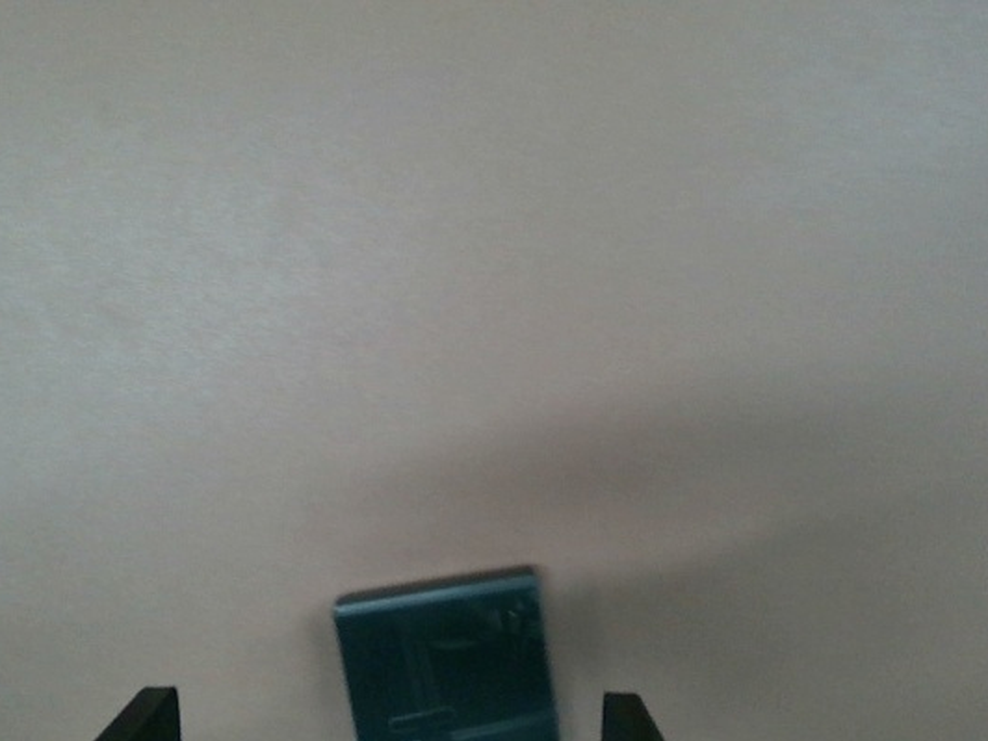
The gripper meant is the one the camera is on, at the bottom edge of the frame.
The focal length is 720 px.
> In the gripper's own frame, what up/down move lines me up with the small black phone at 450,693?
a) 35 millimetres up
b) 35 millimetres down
b) 35 millimetres down
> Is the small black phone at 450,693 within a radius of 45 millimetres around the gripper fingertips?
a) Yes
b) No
b) No
